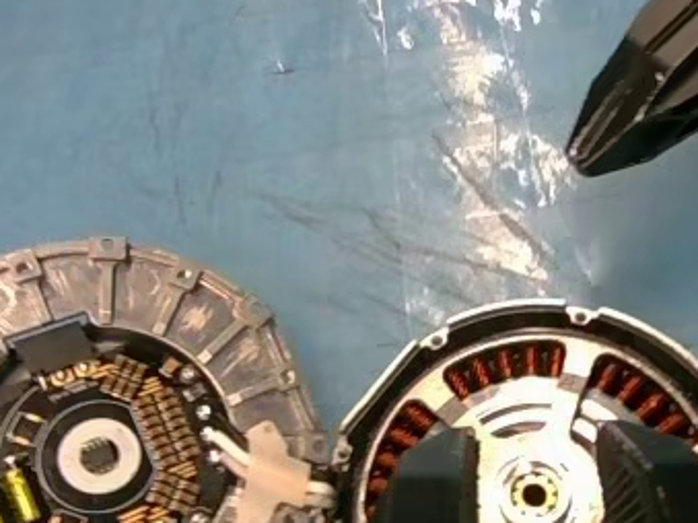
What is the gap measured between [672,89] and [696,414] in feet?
0.226

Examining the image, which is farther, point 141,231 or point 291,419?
point 141,231

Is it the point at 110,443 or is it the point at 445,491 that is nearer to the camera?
the point at 445,491

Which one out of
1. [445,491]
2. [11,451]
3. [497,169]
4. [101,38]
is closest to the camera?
[445,491]

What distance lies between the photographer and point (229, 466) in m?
0.168

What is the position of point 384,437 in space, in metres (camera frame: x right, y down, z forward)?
(0.008, 0.038, 0.174)

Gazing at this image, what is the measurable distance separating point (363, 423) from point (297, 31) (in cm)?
16.6

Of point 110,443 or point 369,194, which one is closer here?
point 110,443

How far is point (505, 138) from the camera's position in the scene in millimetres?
251

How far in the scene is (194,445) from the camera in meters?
0.171

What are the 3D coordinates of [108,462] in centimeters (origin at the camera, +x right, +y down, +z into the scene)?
(-4.8, 4.1, 16.7)

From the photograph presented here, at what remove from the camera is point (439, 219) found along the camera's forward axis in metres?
0.245

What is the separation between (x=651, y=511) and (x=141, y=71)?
261 millimetres

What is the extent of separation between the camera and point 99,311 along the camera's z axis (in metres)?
0.173

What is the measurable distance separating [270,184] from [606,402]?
140mm

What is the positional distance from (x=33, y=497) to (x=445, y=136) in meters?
0.157

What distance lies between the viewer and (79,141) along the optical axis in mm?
290

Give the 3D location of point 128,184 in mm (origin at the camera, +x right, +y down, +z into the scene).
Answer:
(-70, -24, 277)

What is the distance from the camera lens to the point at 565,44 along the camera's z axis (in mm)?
265

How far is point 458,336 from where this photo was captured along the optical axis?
0.172 m

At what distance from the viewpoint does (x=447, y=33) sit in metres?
0.278

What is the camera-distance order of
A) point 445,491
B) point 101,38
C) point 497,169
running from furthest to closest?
1. point 101,38
2. point 497,169
3. point 445,491

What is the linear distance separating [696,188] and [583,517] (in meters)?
0.120
